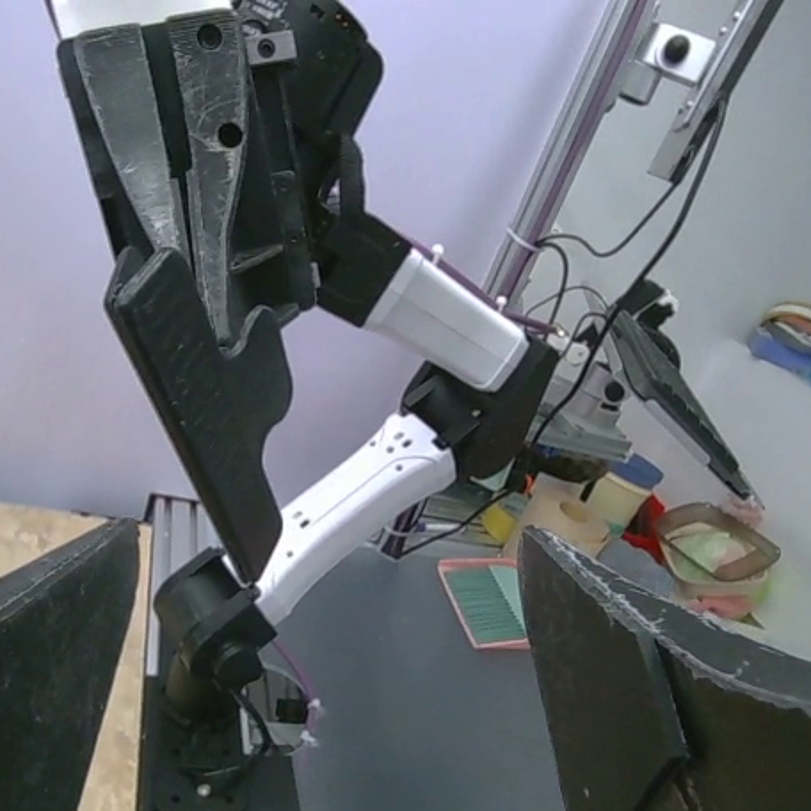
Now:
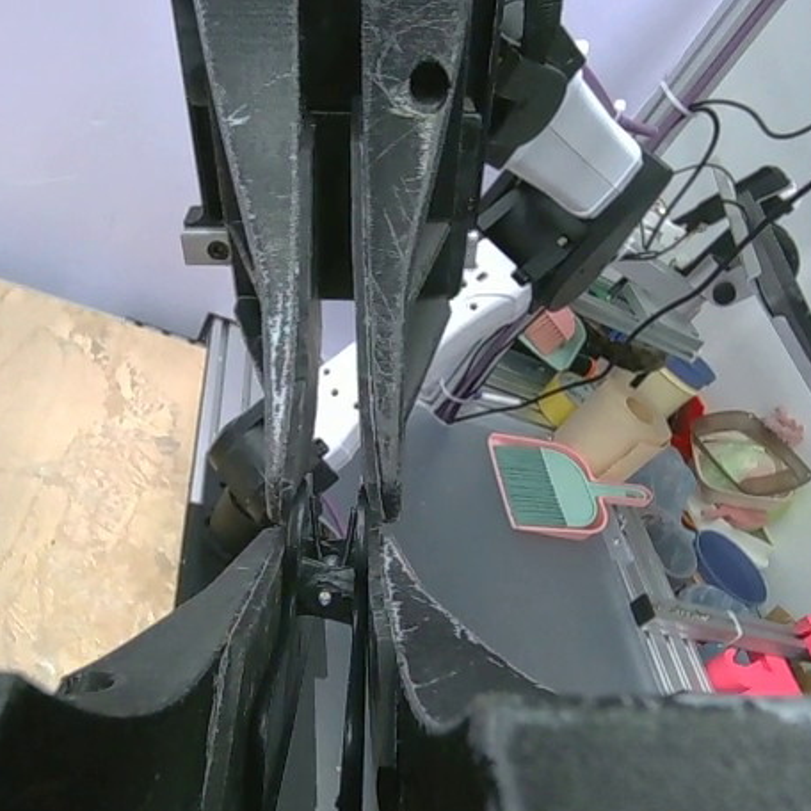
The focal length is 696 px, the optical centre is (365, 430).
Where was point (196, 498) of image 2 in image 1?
[151, 671]
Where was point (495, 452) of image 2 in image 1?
[446, 578]
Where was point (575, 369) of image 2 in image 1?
[512, 486]
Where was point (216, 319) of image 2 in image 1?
[158, 498]
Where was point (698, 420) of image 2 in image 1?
[660, 519]
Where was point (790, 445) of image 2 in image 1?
[752, 526]
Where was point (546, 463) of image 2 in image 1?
[498, 579]
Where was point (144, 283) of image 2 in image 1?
[85, 476]
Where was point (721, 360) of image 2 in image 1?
[664, 457]
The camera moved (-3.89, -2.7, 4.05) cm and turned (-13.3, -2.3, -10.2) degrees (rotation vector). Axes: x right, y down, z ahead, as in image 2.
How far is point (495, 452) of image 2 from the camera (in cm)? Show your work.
In image 1: (446, 578)
Lens distortion: small
Without the rotation = (446, 578) rotated by (13.3, 2.3, 10.2) degrees = (459, 430)
Disparity in x = 459 − 495 = -36 px
Pixels from centre = 459 − 365 = 94 px
Depth = (focal length × move right − pixels from centre × move ahead) / disparity = (696 × (-3.89) − 94 × 4.05) / (-36) = (-2707.44 − 380.7) / (-36) = -3088.14 / (-36) = 85.8 cm
